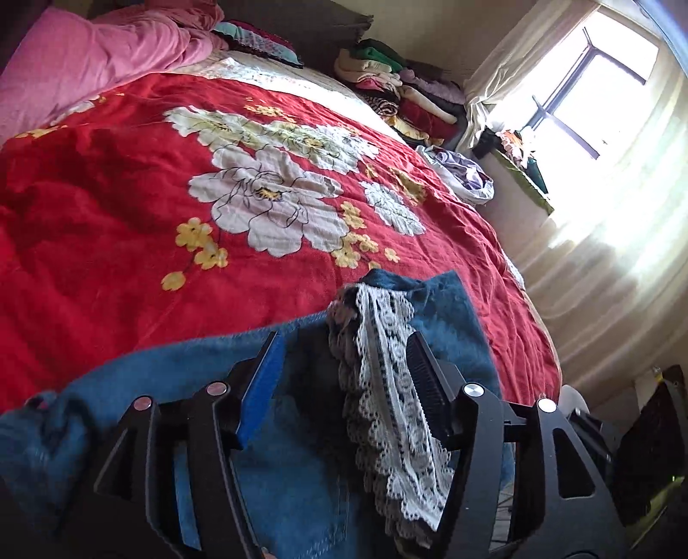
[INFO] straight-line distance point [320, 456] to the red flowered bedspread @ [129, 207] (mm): 218
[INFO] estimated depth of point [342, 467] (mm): 122
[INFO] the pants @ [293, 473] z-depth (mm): 106
